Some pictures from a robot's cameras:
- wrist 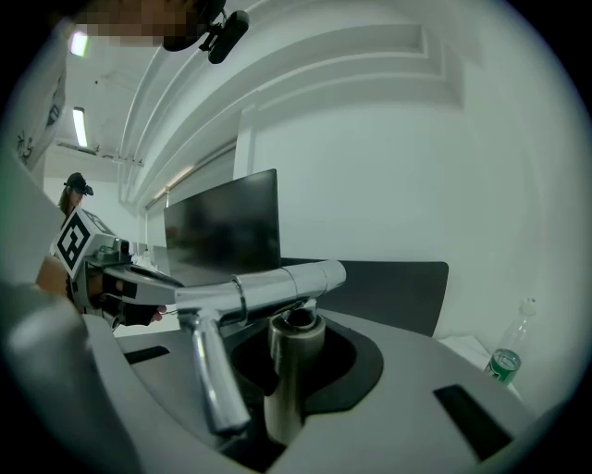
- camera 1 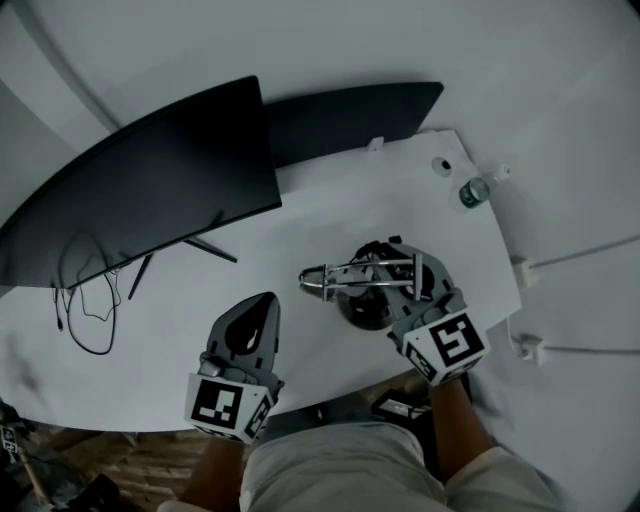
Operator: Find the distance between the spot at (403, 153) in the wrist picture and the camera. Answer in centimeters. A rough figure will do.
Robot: 32
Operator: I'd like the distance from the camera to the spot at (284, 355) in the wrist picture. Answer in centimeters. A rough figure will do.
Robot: 7
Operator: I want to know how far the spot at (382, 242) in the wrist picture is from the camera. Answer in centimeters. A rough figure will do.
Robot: 36
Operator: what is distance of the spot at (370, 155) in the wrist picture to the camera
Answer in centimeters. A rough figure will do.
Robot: 36
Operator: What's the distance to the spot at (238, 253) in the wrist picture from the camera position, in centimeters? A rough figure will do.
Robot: 31
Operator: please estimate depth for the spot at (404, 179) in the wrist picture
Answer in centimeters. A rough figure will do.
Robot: 32
